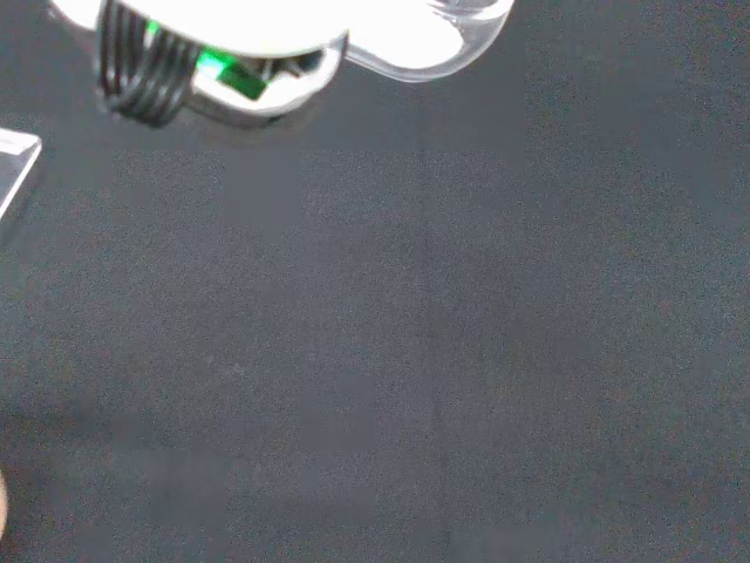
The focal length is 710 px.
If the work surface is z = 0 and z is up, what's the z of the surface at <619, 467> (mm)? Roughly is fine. 0 mm
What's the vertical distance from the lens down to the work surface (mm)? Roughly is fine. 294 mm
